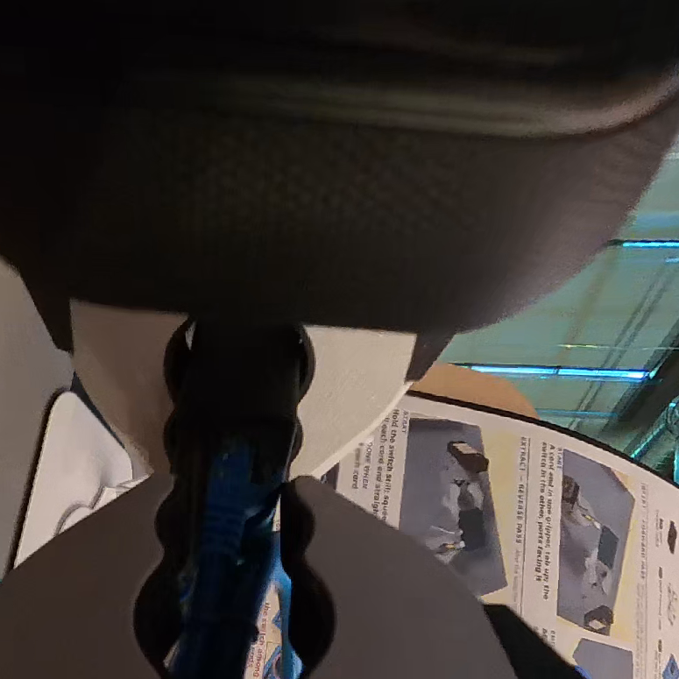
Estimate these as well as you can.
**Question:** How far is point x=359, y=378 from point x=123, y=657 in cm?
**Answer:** Around 9.4 cm.

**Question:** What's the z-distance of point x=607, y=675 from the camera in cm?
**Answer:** Around 47.4 cm.

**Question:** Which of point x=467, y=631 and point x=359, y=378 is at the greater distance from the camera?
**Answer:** Point x=359, y=378.

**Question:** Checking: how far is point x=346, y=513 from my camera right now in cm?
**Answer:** Around 11.2 cm.

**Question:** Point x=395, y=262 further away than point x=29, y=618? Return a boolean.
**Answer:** False

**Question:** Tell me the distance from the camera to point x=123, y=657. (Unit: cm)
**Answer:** Around 7.6 cm.

